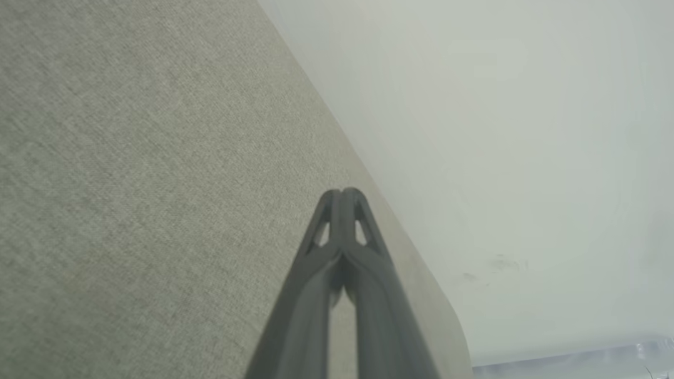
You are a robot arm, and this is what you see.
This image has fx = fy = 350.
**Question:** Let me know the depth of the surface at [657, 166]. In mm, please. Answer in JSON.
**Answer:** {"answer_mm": 634}

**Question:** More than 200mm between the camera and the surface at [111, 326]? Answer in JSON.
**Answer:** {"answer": false}

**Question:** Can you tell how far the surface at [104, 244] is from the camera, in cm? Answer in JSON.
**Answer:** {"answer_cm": 15.1}

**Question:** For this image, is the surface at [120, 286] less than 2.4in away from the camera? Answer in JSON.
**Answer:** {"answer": false}

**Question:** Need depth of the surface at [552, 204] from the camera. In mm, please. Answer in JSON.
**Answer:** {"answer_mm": 727}

